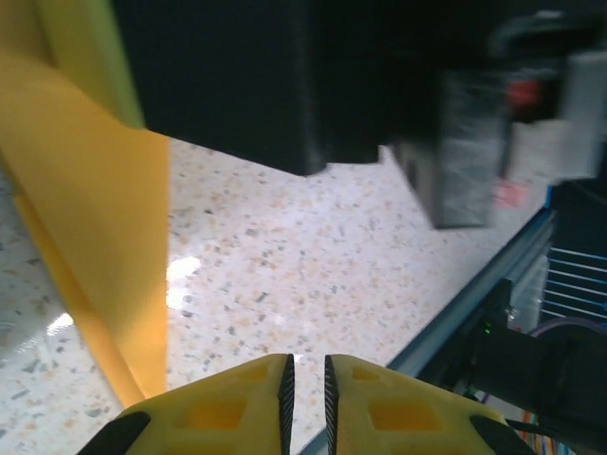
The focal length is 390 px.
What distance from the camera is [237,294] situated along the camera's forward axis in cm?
14.9

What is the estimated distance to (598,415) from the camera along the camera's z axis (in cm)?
26.2

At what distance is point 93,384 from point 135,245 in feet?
0.142

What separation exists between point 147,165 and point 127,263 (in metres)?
0.030

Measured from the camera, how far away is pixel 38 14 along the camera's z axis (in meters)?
0.087

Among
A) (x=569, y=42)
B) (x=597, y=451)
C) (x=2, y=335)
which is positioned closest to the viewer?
(x=569, y=42)

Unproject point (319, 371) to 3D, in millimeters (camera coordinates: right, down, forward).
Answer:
(8, 74, 199)

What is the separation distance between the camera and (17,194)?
3.61 inches

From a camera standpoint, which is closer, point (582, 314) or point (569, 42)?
point (569, 42)

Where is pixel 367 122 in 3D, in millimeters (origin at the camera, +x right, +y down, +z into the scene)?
(12, -20, 72)

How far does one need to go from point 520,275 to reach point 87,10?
523mm

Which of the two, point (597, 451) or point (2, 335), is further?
point (597, 451)

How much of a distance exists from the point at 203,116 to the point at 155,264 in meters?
0.068

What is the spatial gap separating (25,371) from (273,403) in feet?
0.251

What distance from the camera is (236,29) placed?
6.0 cm

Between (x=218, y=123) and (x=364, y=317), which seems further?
(x=364, y=317)

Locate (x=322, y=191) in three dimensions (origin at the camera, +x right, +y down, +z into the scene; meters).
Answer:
(0.008, -0.016, 0.174)

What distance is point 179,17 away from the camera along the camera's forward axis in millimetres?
61

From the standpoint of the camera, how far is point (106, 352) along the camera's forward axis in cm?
11.4

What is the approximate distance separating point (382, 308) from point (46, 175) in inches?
7.49

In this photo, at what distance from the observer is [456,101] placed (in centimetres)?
4.6

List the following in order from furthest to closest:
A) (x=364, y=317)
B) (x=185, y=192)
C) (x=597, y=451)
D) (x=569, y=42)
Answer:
(x=597, y=451), (x=364, y=317), (x=185, y=192), (x=569, y=42)

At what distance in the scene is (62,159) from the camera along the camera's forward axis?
97 mm
